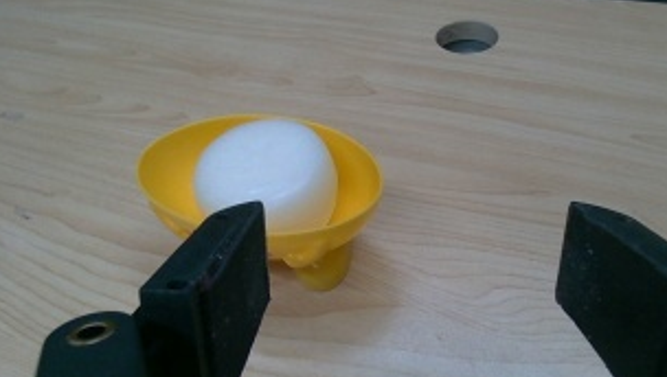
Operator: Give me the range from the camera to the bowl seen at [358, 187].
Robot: Somewhere near 0.229 meters.
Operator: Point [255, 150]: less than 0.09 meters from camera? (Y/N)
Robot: N
